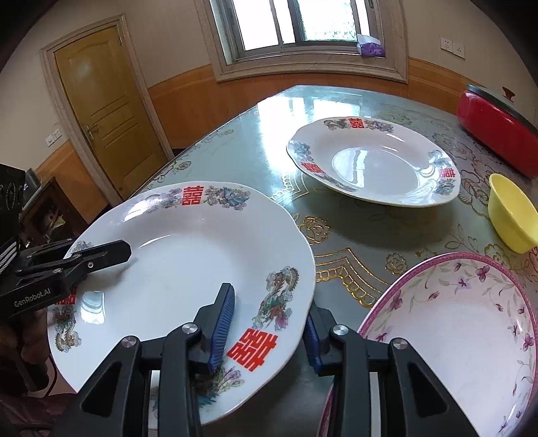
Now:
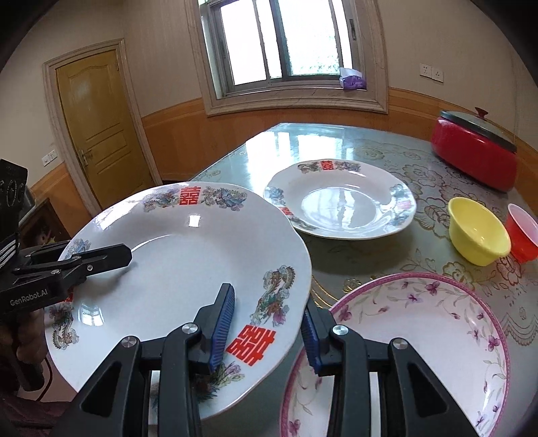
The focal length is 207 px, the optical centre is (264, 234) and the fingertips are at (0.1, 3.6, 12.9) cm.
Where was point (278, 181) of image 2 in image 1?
[303, 136]
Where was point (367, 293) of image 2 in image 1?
[421, 276]
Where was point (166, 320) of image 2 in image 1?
[167, 318]
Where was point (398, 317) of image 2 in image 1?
[446, 306]
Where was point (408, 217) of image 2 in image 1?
[455, 187]
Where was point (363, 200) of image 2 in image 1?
[400, 164]
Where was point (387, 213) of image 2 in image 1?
[429, 180]
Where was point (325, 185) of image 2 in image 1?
[357, 144]
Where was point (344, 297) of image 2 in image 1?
[397, 280]
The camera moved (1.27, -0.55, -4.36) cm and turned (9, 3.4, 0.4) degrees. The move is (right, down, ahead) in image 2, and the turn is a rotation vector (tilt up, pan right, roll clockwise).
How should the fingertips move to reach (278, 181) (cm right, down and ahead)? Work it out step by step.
Match in image 1: (303, 136)
Lens distortion: too large to triangulate
Estimated depth ≈ 29.3 cm
Right of the camera ≈ 2.1 cm
Down from the camera ≈ -7.6 cm
Offset = (right, down, depth) − fingertips = (2.1, -7.6, 29.3) − (0.1, 3.6, 12.9) = (2.0, -11.2, 16.4) cm
If I closed now, would that point be between the fingertips? no
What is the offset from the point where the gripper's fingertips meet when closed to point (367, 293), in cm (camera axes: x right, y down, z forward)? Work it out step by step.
Match in image 1: (421, 276)
Lens distortion: too large to triangulate
Estimated depth ≈ 14.9 cm
Right of the camera ≈ 8.4 cm
Down from the camera ≈ 4.9 cm
Offset = (right, down, depth) − fingertips = (8.4, 4.9, 14.9) − (0.1, 3.6, 12.9) = (8.3, 1.3, 2.0) cm
If I closed now, would that point be between the fingertips? no
